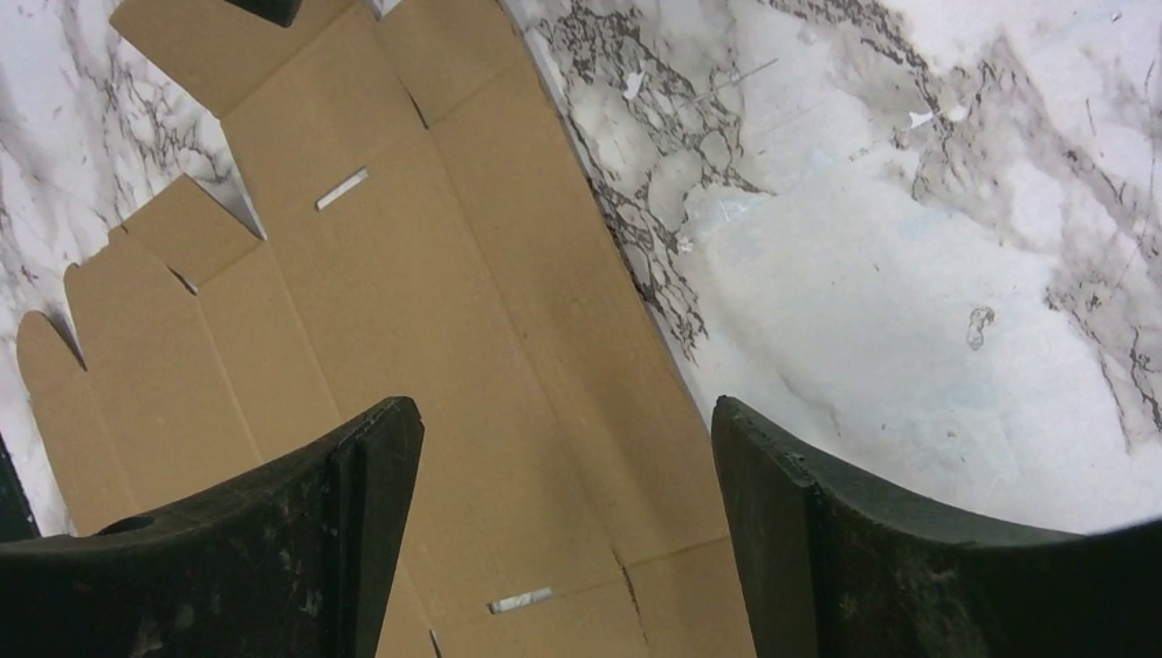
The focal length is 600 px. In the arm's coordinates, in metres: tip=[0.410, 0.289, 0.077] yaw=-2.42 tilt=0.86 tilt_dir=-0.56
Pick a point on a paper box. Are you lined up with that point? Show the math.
Paper box: pixel (411, 315)
Going straight down, the gripper lands at: (624, 377)
Gap right in the image ≈ -0.086 m
Gap up in the image ≈ 0.020 m
Image right, in the arm's axes = (cos(yaw), sin(yaw)) = (cos(-2.42), sin(-2.42)) = (-0.751, -0.661)
Image up, in the arm's axes = (-sin(yaw), cos(yaw)) = (0.661, -0.751)
Move = gap right × image right + gap up × image up = -0.086 × (-0.751, -0.661) + 0.020 × (0.661, -0.751) = (0.078, 0.042) m
Target = tip + move = (0.410, 0.289) + (0.078, 0.042) = (0.488, 0.331) m
Length of the move = √(0.078² + 0.042²) = 0.089 m
Lined up (within 0.02 m)? 0.089 ≥ 0.02, so no
